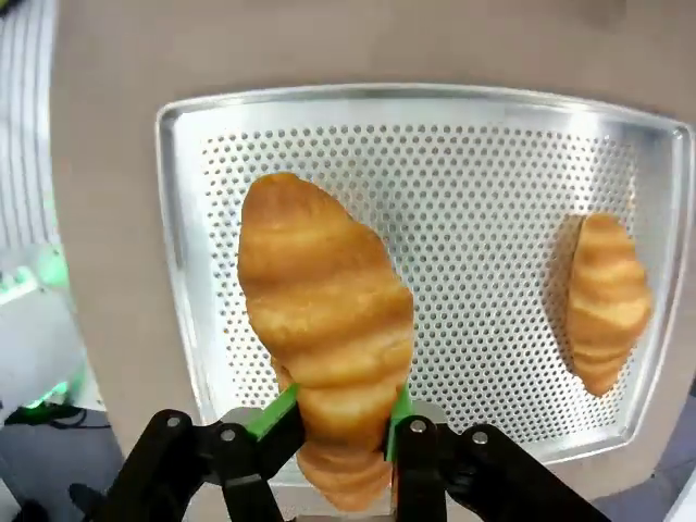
| the golden-brown croissant at (326, 315) vs the perforated metal tray at (457, 163) farther | the perforated metal tray |
| pixel (511, 377) vs pixel (153, 436) farther | pixel (511, 377) |
| pixel (654, 59) vs pixel (373, 347) farther | pixel (654, 59) |
| pixel (320, 165) vs pixel (516, 413) farther | pixel (516, 413) |
| estimated depth of pixel (641, 188) | 0.239 m |
| real distance the golden-brown croissant at (326, 315) to pixel (373, 347) | 0.017 m |
| straight-line distance the perforated metal tray at (457, 163) to pixel (654, 59) | 0.201 m |
